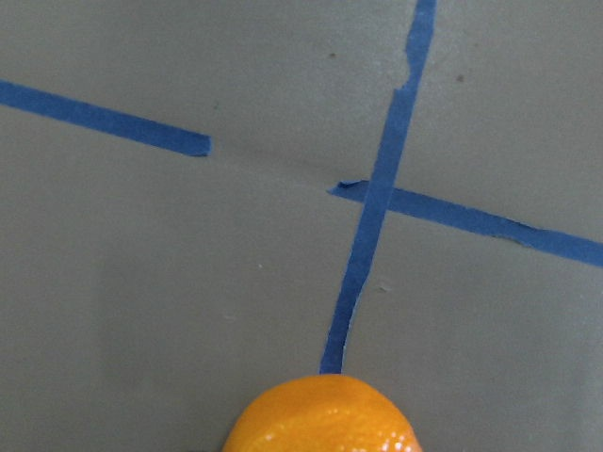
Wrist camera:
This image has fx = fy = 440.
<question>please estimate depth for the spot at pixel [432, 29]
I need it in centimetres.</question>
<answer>approx. 18.6 centimetres</answer>
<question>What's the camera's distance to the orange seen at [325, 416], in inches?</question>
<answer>approx. 5.5 inches</answer>
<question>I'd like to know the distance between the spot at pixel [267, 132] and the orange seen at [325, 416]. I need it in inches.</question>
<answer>approx. 4.3 inches</answer>
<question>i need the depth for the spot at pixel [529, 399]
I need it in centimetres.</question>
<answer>approx. 18.0 centimetres</answer>
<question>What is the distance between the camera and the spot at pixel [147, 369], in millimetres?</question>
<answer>approx. 174 millimetres</answer>
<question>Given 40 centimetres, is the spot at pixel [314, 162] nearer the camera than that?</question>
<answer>yes</answer>
